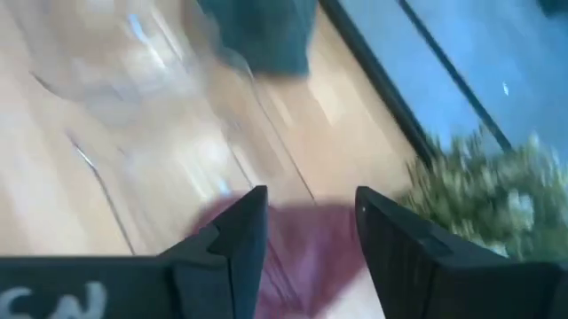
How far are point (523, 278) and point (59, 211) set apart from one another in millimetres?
390

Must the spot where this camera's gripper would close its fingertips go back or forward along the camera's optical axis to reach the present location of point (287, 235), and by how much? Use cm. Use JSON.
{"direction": "forward", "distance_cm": 7.1}

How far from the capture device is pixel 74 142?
334 mm

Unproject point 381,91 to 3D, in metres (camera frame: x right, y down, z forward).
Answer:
(0.152, -0.106, 0.444)

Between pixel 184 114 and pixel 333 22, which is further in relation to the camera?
pixel 333 22

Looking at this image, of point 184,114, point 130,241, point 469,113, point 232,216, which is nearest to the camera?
point 232,216

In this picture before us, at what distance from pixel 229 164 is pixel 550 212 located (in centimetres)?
30.7

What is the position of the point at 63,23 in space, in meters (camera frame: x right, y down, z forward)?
(-0.282, -0.177, 0.369)

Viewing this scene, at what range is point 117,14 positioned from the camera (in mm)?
389

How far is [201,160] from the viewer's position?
14.24 inches

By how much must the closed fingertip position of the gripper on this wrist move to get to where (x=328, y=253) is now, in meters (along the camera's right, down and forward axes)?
(0.018, 0.040, 0.071)

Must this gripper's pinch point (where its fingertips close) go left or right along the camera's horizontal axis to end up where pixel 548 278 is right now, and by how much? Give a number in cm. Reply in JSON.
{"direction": "right", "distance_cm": 2.3}

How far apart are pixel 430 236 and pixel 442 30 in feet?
6.999

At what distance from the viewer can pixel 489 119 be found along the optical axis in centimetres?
166.8

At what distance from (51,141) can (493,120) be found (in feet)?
6.608

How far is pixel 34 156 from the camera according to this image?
321mm

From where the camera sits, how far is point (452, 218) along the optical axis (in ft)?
0.760

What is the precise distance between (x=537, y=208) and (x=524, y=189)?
0.054 ft

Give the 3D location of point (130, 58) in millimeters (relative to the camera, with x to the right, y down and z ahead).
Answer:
(-199, -134, 376)

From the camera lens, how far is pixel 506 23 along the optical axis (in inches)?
76.22

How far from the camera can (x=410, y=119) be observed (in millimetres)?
434

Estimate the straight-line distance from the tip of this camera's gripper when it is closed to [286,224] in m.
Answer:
0.088

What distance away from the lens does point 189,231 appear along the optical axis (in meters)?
0.336

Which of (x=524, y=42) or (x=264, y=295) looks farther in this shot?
(x=524, y=42)

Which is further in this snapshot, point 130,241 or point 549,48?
point 549,48

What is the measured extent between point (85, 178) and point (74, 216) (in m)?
0.043

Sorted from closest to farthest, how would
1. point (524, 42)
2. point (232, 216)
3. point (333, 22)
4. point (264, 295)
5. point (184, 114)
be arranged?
1. point (232, 216)
2. point (264, 295)
3. point (184, 114)
4. point (333, 22)
5. point (524, 42)
